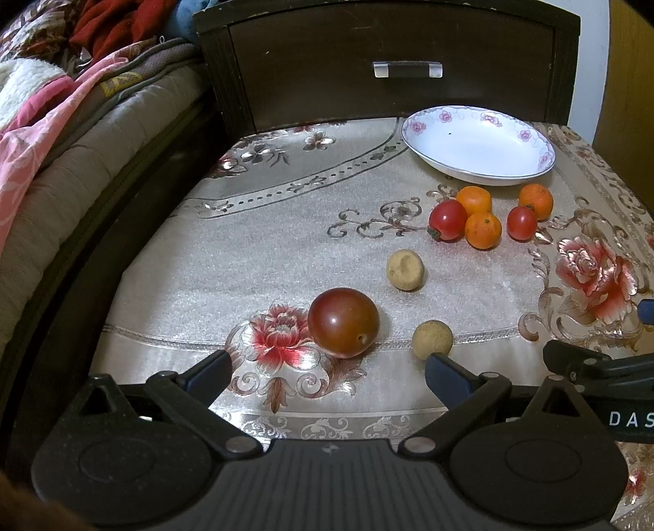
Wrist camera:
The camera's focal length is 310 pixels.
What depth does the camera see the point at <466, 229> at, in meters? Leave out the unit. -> 0.224
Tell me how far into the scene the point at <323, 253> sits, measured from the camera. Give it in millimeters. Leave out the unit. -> 247
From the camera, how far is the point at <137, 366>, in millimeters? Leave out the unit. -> 188
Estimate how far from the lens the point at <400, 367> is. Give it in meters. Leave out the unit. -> 0.178
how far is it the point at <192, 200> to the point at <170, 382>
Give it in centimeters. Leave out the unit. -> 27.9
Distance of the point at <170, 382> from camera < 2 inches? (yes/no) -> no
